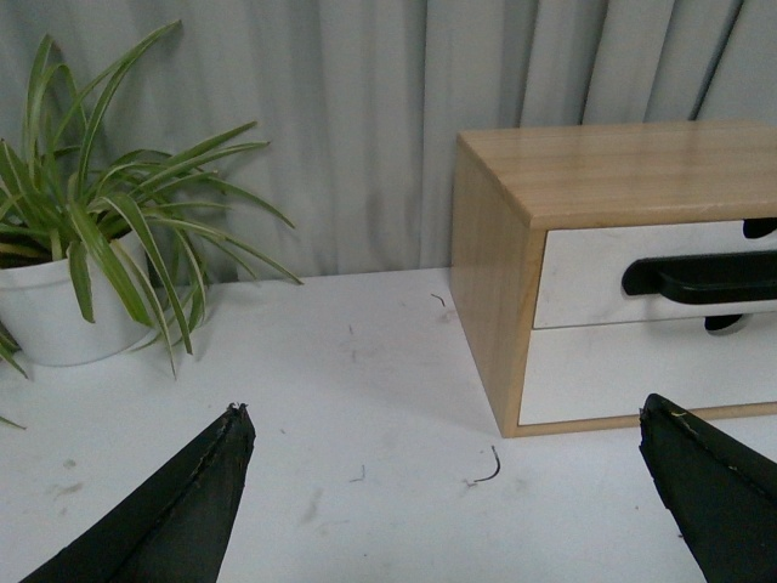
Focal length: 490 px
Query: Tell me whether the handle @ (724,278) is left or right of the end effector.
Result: Right
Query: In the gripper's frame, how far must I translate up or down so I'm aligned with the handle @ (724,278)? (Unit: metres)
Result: 0.081m down
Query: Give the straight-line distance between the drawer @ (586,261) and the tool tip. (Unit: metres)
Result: 0.268m
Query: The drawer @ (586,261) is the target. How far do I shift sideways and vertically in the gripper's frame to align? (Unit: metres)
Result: 0.128m to the right; 0.075m down
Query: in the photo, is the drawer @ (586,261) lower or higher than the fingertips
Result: Higher
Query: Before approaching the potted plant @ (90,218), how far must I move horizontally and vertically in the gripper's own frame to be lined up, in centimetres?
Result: 27.3cm to the left; 8.2cm down
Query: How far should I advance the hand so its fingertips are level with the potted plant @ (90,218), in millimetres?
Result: 328mm
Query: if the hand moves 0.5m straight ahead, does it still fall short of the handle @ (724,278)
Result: No
